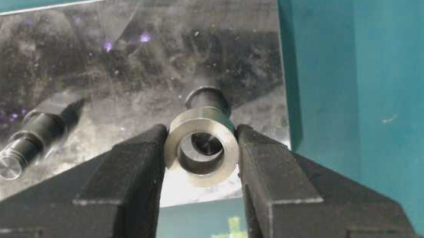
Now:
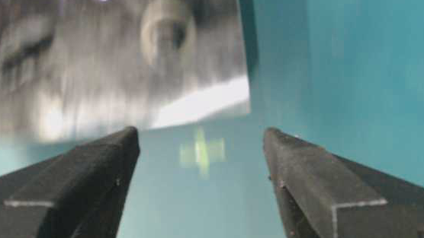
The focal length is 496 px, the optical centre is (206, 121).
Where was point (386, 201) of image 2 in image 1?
on the gripper
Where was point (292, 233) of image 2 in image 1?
on the gripper
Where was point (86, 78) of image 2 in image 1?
hidden
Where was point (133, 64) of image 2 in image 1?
hidden
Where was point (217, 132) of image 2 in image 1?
hidden
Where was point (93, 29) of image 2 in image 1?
[124, 94]
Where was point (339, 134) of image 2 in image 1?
hidden
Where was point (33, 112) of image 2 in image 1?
hidden
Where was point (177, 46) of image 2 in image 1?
moved
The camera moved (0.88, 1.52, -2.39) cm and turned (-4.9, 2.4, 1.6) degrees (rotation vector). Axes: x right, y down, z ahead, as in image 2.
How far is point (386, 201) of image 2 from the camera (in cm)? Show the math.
Match in image 1: it moves with the camera, so can't triangulate
Depth: about 9.1 cm
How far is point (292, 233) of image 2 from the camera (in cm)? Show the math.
Match in image 1: it moves with the camera, so can't triangulate
Depth: about 12.5 cm
